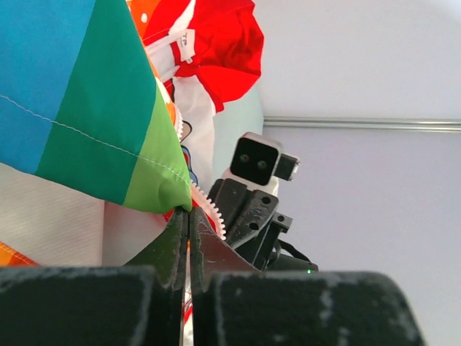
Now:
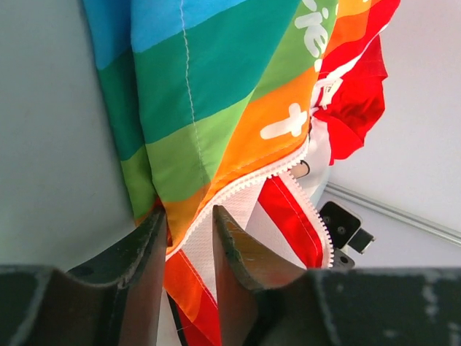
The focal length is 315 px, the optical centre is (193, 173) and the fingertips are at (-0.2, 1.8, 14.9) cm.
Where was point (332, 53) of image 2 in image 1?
[158, 10]
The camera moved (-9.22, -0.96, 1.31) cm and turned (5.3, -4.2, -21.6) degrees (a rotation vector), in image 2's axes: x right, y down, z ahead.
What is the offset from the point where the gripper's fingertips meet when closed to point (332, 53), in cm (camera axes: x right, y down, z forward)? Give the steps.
In image 1: (158, 10)
Lens distortion: small
Corrected for the turn = (158, 10) rotated by (-5.3, 4.2, 21.6) degrees = (236, 47)
Disparity in x = 236 - 332 = -96 px
Pixels from centre = 236 - 193 = 43 px
Depth = (focal length * move right - pixels from centre * move ahead) / disparity = (315 * (-9.22) - 43 * 1.31) / (-96) = (-2904.3 - 56.33) / (-96) = -2960.63 / (-96) = 30.8 cm
Right of the camera: about 13.8 cm
Down from the camera: about -11.9 cm
Offset = (right, down, depth) - fingertips = (13.8, -11.9, 30.8) - (-0.2, 1.8, 14.9) = (14.0, -13.7, 15.9) cm
If I closed now, would that point be between the fingertips? no
